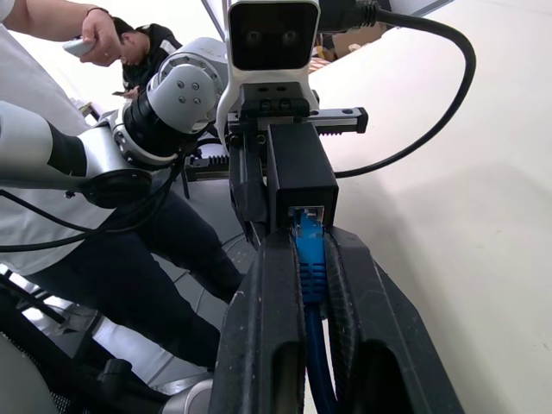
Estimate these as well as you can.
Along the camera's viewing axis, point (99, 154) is 11.6 inches out.
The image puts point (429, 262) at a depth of 9.4 inches.
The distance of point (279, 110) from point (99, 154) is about 7.8 inches.
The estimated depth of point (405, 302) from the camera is 2.6 inches.
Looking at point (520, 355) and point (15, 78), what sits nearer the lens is point (520, 355).
